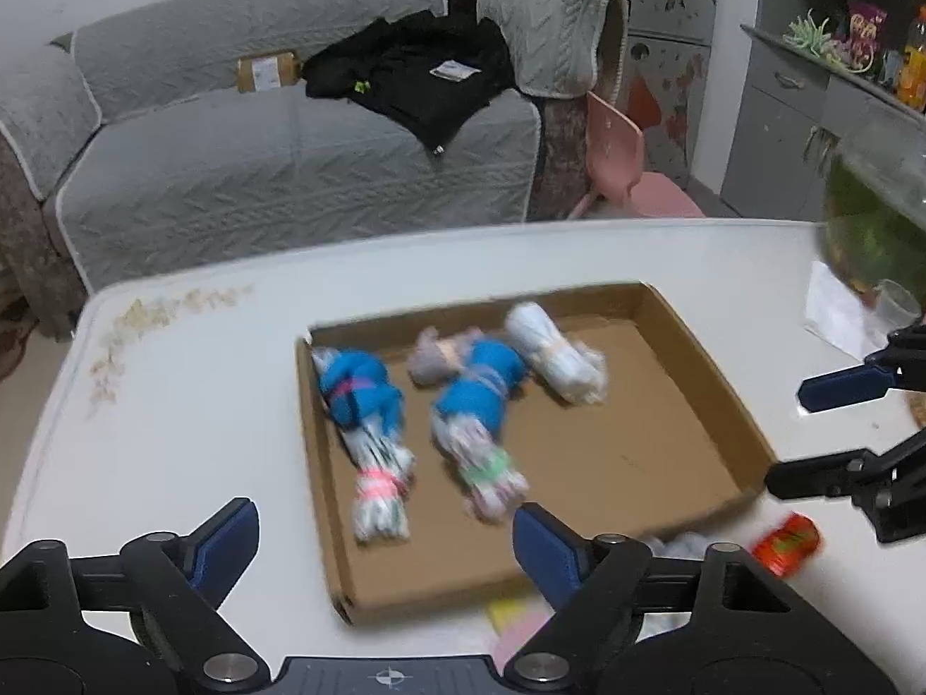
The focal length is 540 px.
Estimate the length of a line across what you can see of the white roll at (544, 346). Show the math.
Actual span ~ 9.5 cm
Edge pixels: (507, 317), (604, 392)
Apparent span = sqrt((604 - 507)**2 + (392 - 317)**2) = 123 px
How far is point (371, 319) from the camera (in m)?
0.41
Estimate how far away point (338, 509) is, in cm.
34.1
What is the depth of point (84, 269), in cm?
101.5
